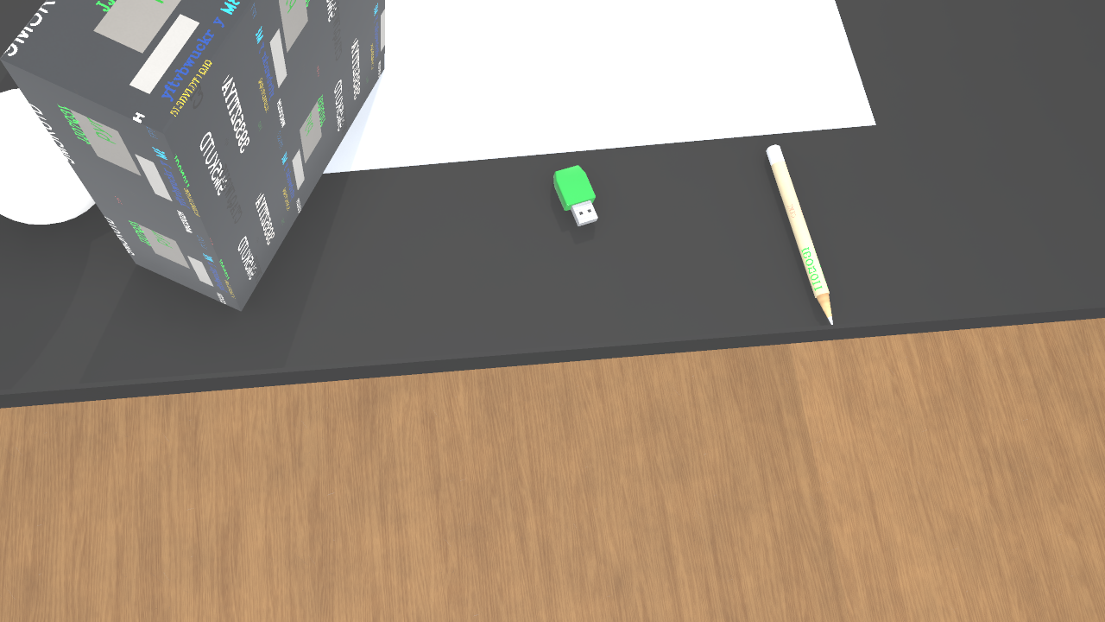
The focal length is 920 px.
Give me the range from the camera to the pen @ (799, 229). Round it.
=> About 0.55 m
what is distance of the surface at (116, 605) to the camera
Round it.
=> About 1.15 m
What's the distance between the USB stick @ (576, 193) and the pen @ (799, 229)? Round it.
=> About 0.14 m
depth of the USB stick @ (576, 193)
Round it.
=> About 0.53 m
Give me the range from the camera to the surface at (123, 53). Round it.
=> About 0.32 m
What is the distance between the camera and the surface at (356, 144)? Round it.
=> About 0.52 m
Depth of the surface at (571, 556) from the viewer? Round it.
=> About 1.27 m
